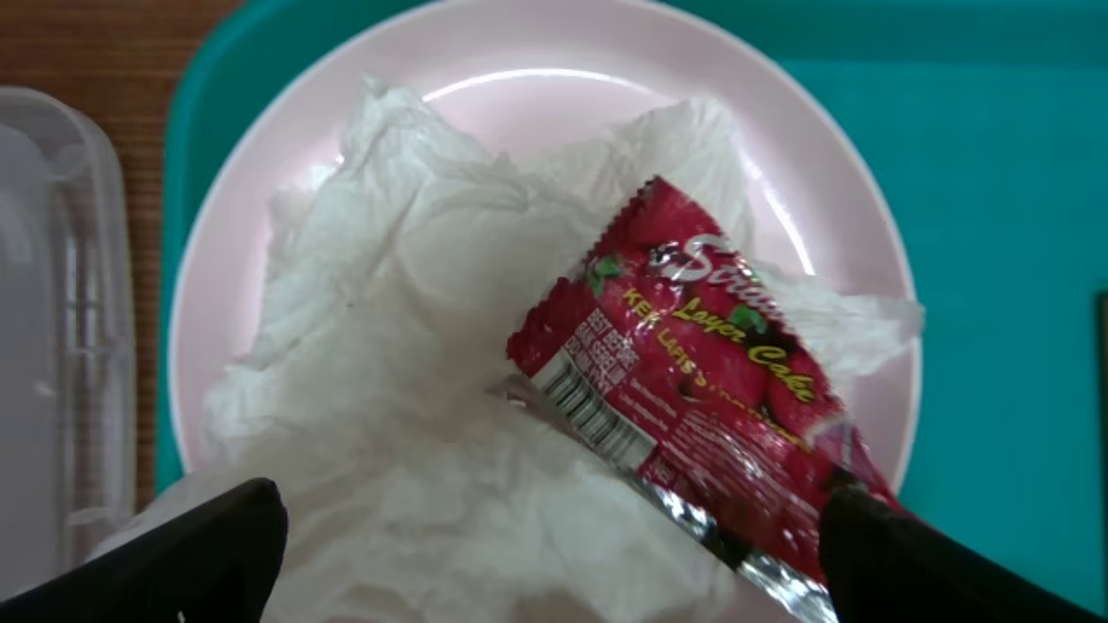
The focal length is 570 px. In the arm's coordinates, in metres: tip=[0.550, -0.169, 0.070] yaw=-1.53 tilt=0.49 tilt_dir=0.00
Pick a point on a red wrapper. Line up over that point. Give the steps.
Red wrapper: at (655, 346)
Spot straight below the gripper: (547, 445)
Gap right in the image ~ 0.023 m
Gap up in the image ~ 0.027 m
Image right, in the arm's axes = (cos(yaw), sin(yaw)) = (cos(-1.53), sin(-1.53)) = (0.041, -0.999)
Image up, in the arm's axes = (-sin(yaw), cos(yaw)) = (0.999, 0.041)
Move = gap right * image right + gap up * image up = 0.023 * (0.041, -0.999) + 0.027 * (0.999, 0.041) = (0.028, -0.022) m
New position = tip + move = (0.550, -0.169) + (0.028, -0.022) = (0.578, -0.191) m
Length of the move = sqrt(0.028**2 + (-0.022)**2) = 0.036 m
Lined up to begin with (within 0.02 m)? 0.036 >= 0.02, so no
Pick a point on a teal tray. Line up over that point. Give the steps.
Teal tray: at (959, 85)
Spot straight below the gripper: (547, 445)
Gap right in the image ~ 0.116 m
Gap up in the image ~ 0.101 m
Image right, in the arm's axes = (cos(yaw), sin(yaw)) = (cos(-1.53), sin(-1.53)) = (0.041, -0.999)
Image up, in the arm's axes = (-sin(yaw), cos(yaw)) = (0.999, 0.041)
Move = gap right * image right + gap up * image up = 0.116 * (0.041, -0.999) + 0.101 * (0.999, 0.041) = (0.106, -0.112) m
New position = tip + move = (0.550, -0.169) + (0.106, -0.112) = (0.656, -0.281) m
Length of the move = sqrt(0.106**2 + (-0.112)**2) = 0.154 m
Lined up to begin with (within 0.02 m)? 0.154 >= 0.02, so no
